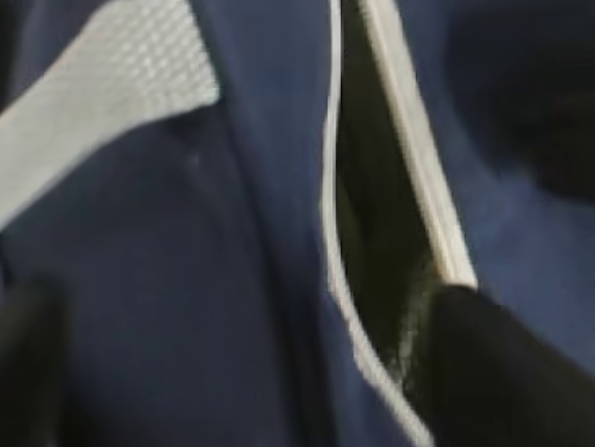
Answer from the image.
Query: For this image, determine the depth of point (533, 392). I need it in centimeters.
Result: 9.1 cm
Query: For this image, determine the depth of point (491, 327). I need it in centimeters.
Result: 10.6 cm
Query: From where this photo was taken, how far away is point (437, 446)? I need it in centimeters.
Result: 12.1 cm
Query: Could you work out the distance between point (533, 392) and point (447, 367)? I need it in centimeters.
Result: 2.4 cm
